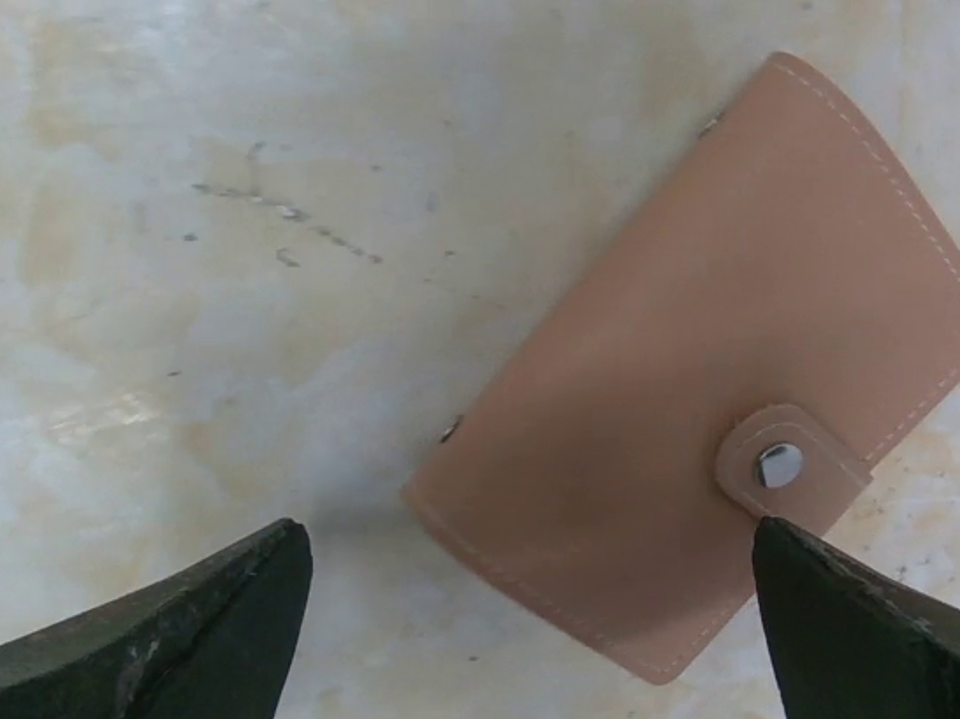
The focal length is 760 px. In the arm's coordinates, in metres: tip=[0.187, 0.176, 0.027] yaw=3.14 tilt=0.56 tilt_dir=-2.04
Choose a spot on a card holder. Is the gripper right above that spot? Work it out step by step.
Card holder: at (702, 370)
Going straight down, the gripper lands at: (530, 532)
Error right in the picture: about 0.030 m
Error up in the picture: about 0.033 m
Picture right, in the arm's axes = (cos(yaw), sin(yaw)) = (cos(3.14), sin(3.14)) = (-1.000, 0.002)
Picture up, in the arm's axes = (-sin(yaw), cos(yaw)) = (-0.002, -1.000)
Move = error right * picture right + error up * picture up = 0.030 * (-1.000, 0.002) + 0.033 * (-0.002, -1.000) = (-0.030, -0.033) m
New position = tip + move = (0.187, 0.176) + (-0.030, -0.033) = (0.157, 0.143) m
Distance to move = sqrt((-0.030)^2 + (-0.033)^2) = 0.045 m
Lined up (within 0.02 m)? 0.045 >= 0.02, so no
